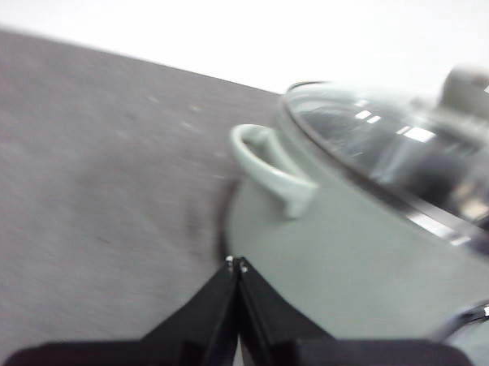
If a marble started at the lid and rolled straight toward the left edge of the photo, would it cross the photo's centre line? Yes.
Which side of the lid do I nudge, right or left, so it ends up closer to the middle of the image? Right.
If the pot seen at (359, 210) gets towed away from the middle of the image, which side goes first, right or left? Right.
